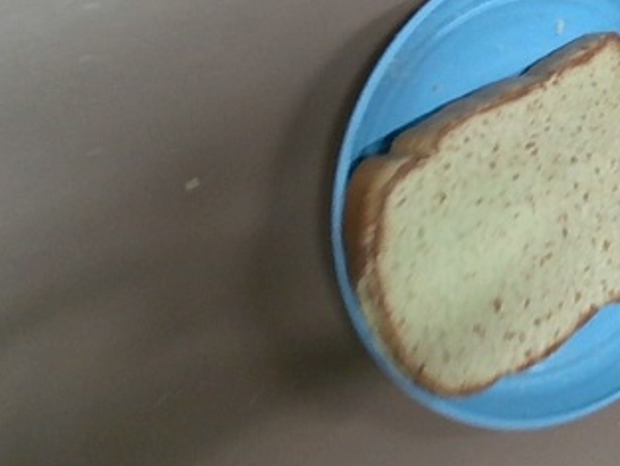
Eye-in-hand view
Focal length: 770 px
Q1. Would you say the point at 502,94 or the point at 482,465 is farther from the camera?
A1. The point at 482,465.

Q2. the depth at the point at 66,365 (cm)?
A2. ~29 cm.

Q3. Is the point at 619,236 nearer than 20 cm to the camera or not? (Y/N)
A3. N.

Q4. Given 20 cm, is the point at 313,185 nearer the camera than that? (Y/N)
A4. N.

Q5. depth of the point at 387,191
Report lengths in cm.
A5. ~27 cm.

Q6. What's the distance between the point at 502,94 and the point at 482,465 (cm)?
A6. ~18 cm.

